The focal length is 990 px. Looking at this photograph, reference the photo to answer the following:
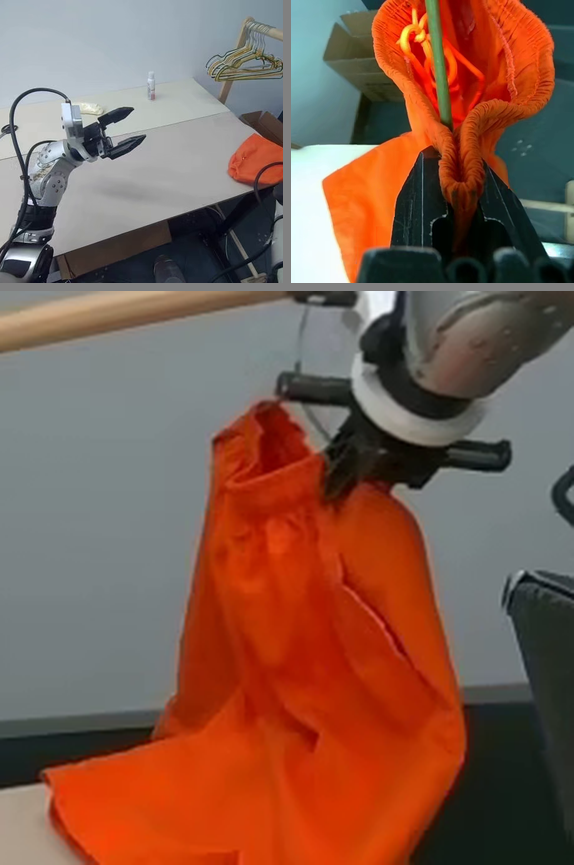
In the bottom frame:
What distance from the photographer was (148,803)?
574 millimetres

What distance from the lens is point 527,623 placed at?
0.112m

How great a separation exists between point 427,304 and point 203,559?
0.853 ft

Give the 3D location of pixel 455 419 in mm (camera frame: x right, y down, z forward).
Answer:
(77, -75, 489)

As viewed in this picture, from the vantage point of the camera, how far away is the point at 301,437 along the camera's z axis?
0.607 metres

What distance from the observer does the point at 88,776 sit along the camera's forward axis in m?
0.607

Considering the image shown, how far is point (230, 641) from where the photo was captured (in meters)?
0.638

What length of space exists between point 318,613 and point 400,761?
89mm

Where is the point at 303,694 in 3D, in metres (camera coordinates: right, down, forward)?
(0.008, 0.066, 0.579)

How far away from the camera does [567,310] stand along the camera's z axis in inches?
16.61

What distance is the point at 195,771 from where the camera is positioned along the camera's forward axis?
61.1cm

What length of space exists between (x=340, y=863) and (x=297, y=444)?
0.249 m

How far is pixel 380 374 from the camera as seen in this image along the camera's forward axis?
19.19 inches

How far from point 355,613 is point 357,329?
0.146 m

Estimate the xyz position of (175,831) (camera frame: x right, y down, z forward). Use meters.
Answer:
(-0.061, 0.138, 0.540)

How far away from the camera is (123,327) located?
588 millimetres
